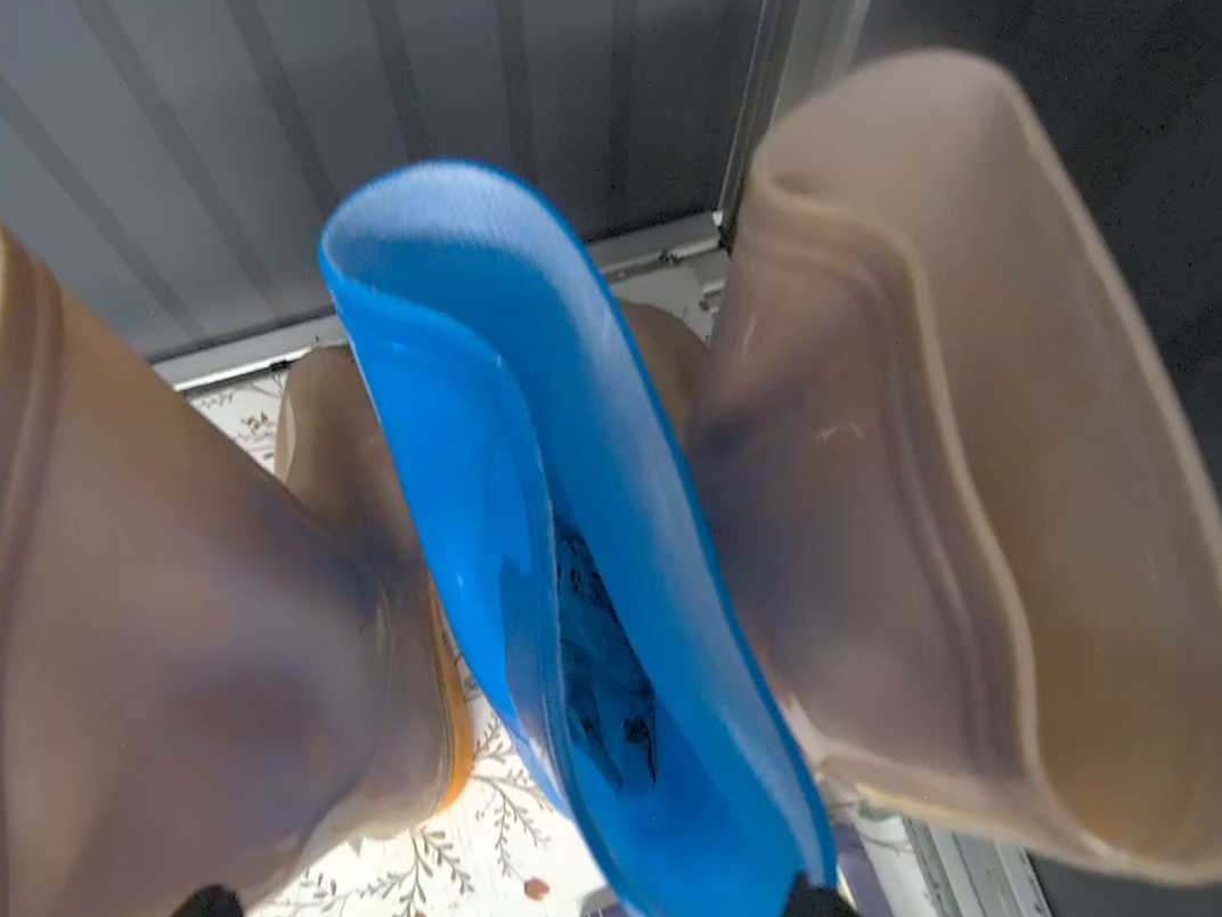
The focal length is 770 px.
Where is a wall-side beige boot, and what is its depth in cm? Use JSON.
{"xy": [939, 448], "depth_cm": 14.0}
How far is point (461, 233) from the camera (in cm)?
17.0
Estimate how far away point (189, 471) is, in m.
0.219
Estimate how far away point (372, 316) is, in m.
0.164
